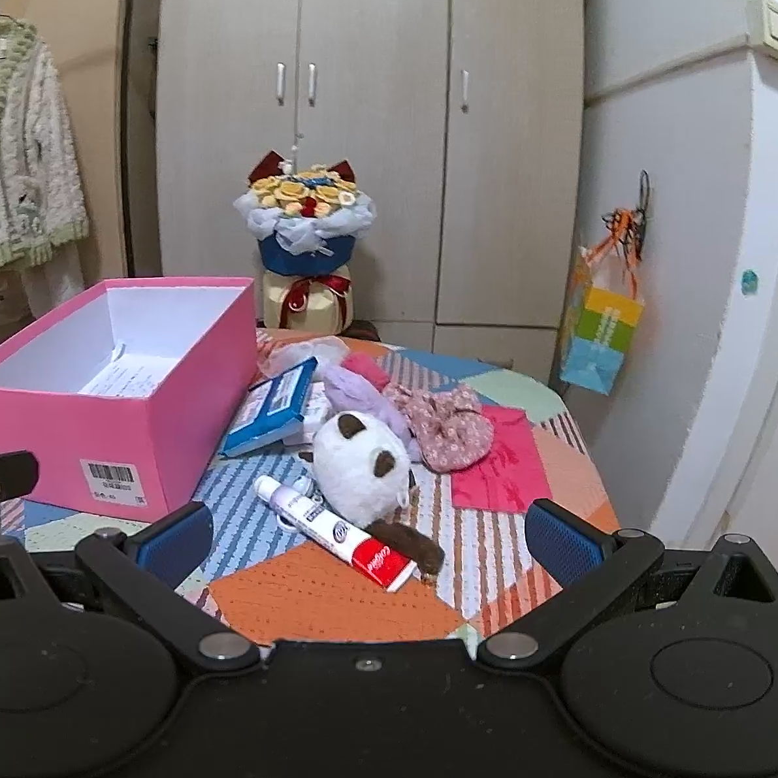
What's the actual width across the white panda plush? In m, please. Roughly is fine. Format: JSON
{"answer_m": 0.07}
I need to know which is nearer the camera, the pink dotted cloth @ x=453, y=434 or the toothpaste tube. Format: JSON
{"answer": "toothpaste tube"}
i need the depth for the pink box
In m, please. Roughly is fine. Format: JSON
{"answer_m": 0.30}
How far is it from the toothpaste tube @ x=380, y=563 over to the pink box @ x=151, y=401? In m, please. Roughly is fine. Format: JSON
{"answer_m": 0.19}
